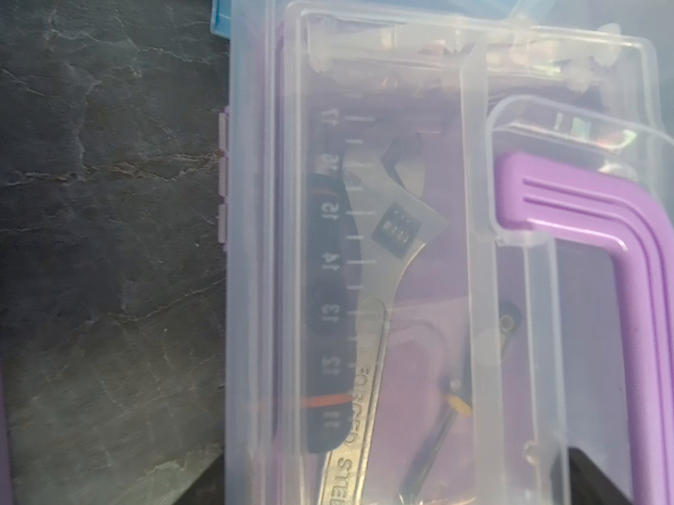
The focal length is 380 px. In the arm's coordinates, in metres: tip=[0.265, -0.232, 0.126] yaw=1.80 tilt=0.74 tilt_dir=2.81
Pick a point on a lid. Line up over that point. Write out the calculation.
Lid: at (497, 163)
Going straight down, the gripper lands at: (293, 392)
Offset right in the picture ≈ 0.016 m
Offset up in the picture ≈ 0.070 m
Picture right, in the arm's axes = (cos(yaw), sin(yaw)) = (cos(1.80), sin(1.80)) = (-0.227, 0.974)
Picture up, in the arm's axes = (-sin(yaw), cos(yaw)) = (-0.974, -0.227)
Move = offset right × picture right + offset up × picture up = 0.016 × (-0.227, 0.974) + 0.070 × (-0.974, -0.227) = (-0.072, 0.000) m
New position = tip + move = (0.265, -0.232) + (-0.072, 0.000) = (0.193, -0.232) m
Distance to move = √((-0.072)² + 0.000²) = 0.072 m
Lined up before the move (within 0.02 m)? 0.072 ≥ 0.02, so no
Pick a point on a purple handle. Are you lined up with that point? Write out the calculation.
Purple handle: at (595, 210)
Going straight down, the gripper lands at: (293, 392)
Offset right in the picture ≈ 0.037 m
Offset up in the picture ≈ 0.059 m
Picture right, in the arm's axes = (cos(yaw), sin(yaw)) = (cos(1.80), sin(1.80)) = (-0.227, 0.974)
Picture up, in the arm's axes = (-sin(yaw), cos(yaw)) = (-0.974, -0.227)
Move = offset right × picture right + offset up × picture up = 0.037 × (-0.227, 0.974) + 0.059 × (-0.974, -0.227) = (-0.066, 0.023) m
New position = tip + move = (0.265, -0.232) + (-0.066, 0.023) = (0.199, -0.209) m
Distance to move = √((-0.066)² + 0.023²) = 0.070 m
Lined up (within 0.02 m)? 0.070 ≥ 0.02, so no
